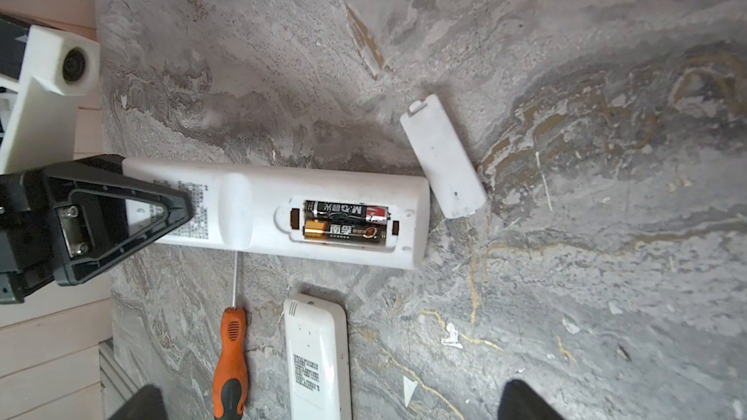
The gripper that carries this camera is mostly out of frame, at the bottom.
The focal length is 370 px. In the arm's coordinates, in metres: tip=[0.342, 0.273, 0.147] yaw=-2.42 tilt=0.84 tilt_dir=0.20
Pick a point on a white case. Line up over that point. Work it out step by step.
White case: at (317, 342)
Going straight down, the gripper lands at: (504, 279)
Error right in the picture ≈ -0.115 m
Error up in the picture ≈ -0.061 m
Picture right, in the arm's axes = (cos(yaw), sin(yaw)) = (cos(-2.42), sin(-2.42)) = (-0.751, -0.661)
Picture up, in the arm's axes = (-sin(yaw), cos(yaw)) = (0.661, -0.751)
Move = error right × picture right + error up × picture up = -0.115 × (-0.751, -0.661) + (-0.061) × (0.661, -0.751) = (0.046, 0.122) m
Target = tip + move = (0.342, 0.273) + (0.046, 0.122) = (0.388, 0.395) m
Length of the move = √(0.046² + 0.122²) = 0.130 m
Lined up before the move (within 0.02 m)? 0.130 ≥ 0.02, so no
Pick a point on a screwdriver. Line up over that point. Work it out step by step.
Screwdriver: at (232, 372)
Going straight down, the gripper lands at: (504, 279)
Error right in the picture ≈ -0.223 m
Error up in the picture ≈ -0.123 m
Picture right, in the arm's axes = (cos(yaw), sin(yaw)) = (cos(-2.42), sin(-2.42)) = (-0.751, -0.661)
Picture up, in the arm's axes = (-sin(yaw), cos(yaw)) = (0.661, -0.751)
Move = error right × picture right + error up × picture up = -0.223 × (-0.751, -0.661) + (-0.123) × (0.661, -0.751) = (0.086, 0.240) m
Target = tip + move = (0.342, 0.273) + (0.086, 0.240) = (0.428, 0.513) m
Length of the move = √(0.086² + 0.240²) = 0.255 m
Lined up before the move (within 0.02 m)? 0.255 ≥ 0.02, so no
